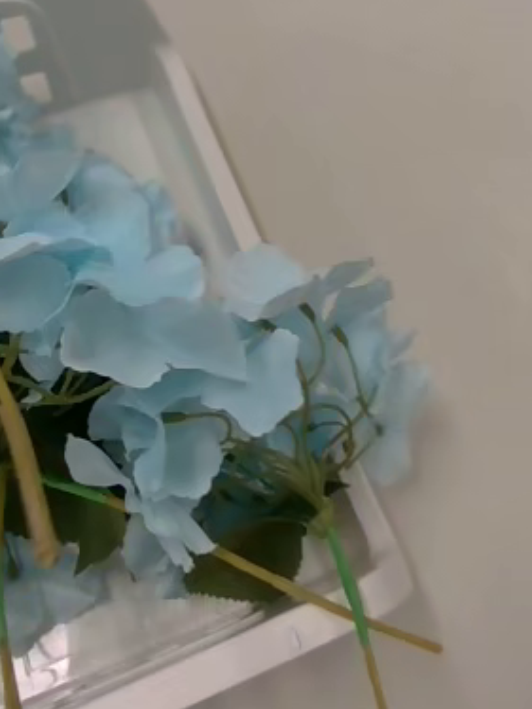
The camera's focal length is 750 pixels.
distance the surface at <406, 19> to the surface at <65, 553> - 42.6 cm
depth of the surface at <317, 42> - 51.5 cm
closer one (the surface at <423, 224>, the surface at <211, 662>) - the surface at <211, 662>
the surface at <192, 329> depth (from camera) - 24.2 cm
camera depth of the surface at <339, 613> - 25.9 cm
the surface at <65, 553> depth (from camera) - 36.3 cm
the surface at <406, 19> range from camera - 52.7 cm
